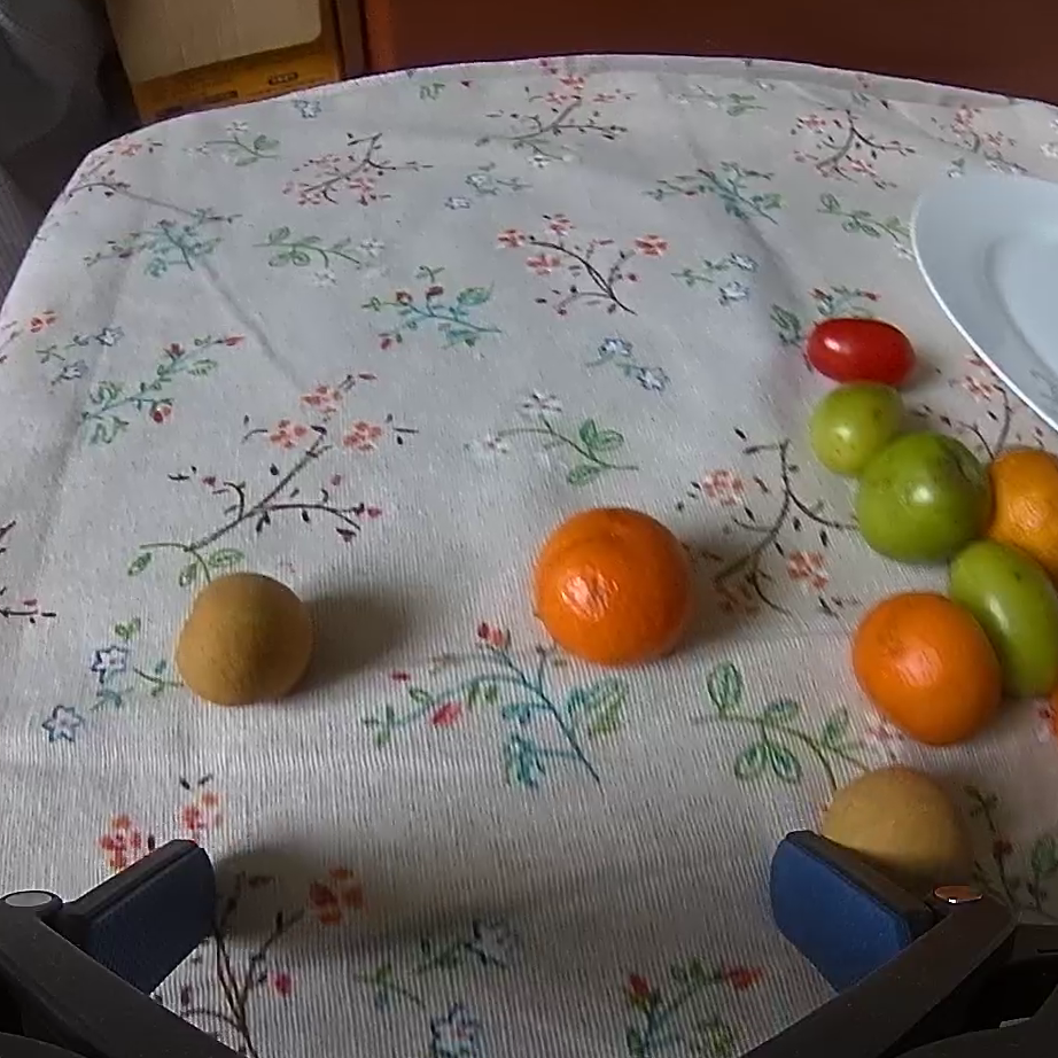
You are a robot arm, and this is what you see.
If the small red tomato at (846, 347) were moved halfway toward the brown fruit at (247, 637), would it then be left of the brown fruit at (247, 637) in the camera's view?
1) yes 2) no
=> 2)
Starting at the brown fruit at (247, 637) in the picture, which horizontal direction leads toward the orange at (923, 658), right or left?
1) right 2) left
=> 1)
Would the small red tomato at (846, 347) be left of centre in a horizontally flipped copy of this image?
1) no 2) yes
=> 2)
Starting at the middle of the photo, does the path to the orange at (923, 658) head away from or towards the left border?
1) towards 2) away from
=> 2)
